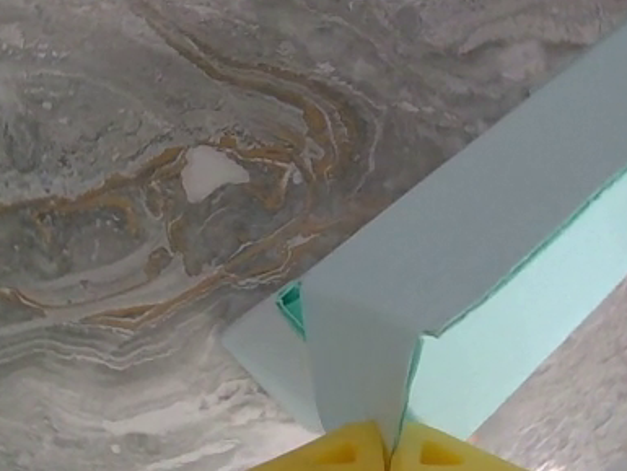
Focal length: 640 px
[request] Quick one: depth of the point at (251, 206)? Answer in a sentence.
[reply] The z-distance from the camera to the point at (251, 206) is 21.8 cm.
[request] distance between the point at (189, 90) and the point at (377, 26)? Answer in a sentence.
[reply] The actual distance between the point at (189, 90) and the point at (377, 26) is close to 7.5 cm.
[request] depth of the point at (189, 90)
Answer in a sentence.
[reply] From where the picture was taken, the point at (189, 90) is about 22.0 cm away.
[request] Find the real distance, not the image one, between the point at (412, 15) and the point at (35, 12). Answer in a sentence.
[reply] The point at (35, 12) lies at a distance from the point at (412, 15) of about 13.3 cm.
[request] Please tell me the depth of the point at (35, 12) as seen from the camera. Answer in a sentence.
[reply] The scene depth at the point at (35, 12) is 21.3 cm.
